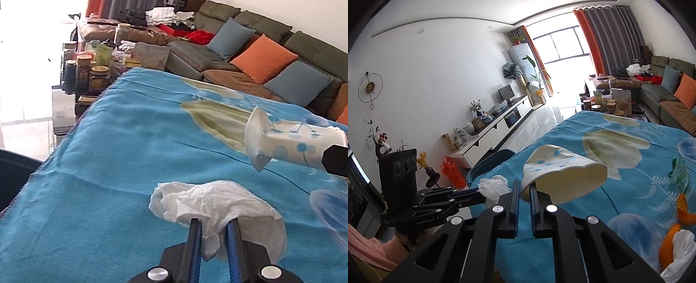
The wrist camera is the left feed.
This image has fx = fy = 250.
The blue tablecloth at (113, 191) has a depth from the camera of 20.4 cm.
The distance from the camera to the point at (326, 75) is 148.4 cm.
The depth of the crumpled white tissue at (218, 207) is 11.9 cm.
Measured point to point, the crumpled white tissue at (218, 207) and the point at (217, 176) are 13.1 cm apart.
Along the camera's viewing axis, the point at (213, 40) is 231.7 cm out.
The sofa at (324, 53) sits 162.8 cm from the camera.
